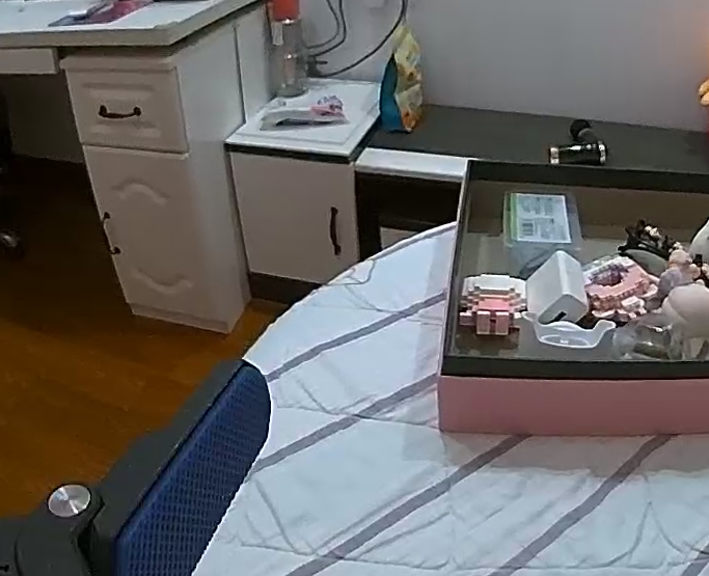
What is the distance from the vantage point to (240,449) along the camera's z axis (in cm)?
10.8

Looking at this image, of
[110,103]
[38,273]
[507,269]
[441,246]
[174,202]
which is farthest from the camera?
[38,273]

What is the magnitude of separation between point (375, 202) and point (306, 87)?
0.383 m

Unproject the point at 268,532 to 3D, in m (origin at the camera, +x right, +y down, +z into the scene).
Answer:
(-0.050, 0.126, 0.315)

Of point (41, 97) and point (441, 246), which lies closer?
point (441, 246)

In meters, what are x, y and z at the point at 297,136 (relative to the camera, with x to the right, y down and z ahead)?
(-0.130, -0.320, 1.358)

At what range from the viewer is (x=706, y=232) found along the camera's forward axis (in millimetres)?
417

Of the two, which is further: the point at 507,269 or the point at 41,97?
the point at 41,97

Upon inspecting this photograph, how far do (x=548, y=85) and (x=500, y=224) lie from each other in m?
1.075

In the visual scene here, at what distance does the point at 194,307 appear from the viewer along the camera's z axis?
1.506m

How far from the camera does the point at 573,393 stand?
329 millimetres

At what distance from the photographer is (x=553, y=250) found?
1.429ft

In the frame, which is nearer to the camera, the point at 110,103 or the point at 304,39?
the point at 110,103

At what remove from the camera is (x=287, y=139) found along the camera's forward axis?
1345 mm

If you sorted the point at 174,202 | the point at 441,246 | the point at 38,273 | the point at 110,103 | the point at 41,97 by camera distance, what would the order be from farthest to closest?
the point at 41,97
the point at 38,273
the point at 174,202
the point at 110,103
the point at 441,246

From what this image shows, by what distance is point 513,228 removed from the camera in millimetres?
463

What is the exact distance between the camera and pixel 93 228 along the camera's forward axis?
75.76 inches

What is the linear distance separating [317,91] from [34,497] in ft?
3.729

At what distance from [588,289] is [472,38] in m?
1.191

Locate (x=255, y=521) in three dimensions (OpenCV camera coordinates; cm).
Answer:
(-5.7, 12.2, 32.0)

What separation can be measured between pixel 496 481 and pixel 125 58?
110.6 cm

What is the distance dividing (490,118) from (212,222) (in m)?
0.696

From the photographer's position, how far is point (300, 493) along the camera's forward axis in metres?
0.333
